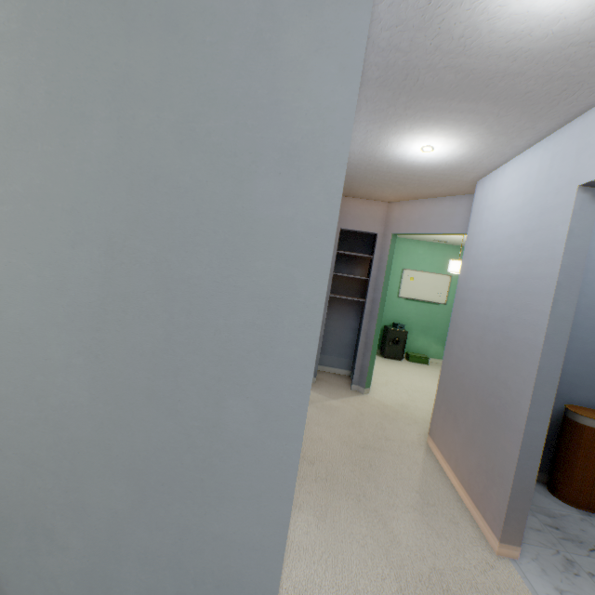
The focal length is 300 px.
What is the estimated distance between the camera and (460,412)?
2359mm

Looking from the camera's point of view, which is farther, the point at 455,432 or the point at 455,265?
the point at 455,265

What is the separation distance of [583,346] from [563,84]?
2.04 metres

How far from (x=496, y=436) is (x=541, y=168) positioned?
5.59 feet

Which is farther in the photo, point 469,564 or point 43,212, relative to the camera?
point 469,564

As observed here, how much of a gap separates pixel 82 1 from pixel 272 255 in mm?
929

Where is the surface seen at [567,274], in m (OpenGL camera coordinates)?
(1.44, 0.12, -1.59)

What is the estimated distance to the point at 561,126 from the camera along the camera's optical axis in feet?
5.69

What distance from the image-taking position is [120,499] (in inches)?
37.9

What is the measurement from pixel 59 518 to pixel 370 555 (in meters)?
1.48

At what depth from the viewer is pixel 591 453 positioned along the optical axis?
2.21 metres

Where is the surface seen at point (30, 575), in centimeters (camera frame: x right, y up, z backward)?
(-91, -95, -101)

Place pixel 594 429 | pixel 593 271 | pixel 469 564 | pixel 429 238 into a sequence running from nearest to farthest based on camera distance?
1. pixel 469 564
2. pixel 594 429
3. pixel 593 271
4. pixel 429 238

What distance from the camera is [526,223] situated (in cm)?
192

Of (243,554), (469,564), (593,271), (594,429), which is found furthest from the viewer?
(593,271)

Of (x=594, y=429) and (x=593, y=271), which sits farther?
(x=593, y=271)

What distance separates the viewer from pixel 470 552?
171cm

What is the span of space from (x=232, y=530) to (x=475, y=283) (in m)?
2.41

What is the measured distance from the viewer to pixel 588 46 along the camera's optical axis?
120cm

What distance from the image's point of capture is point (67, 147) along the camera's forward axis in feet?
2.96

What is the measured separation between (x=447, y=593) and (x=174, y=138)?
228cm

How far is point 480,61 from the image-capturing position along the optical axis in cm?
135

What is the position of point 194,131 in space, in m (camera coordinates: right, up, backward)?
(-0.30, 0.48, -0.86)
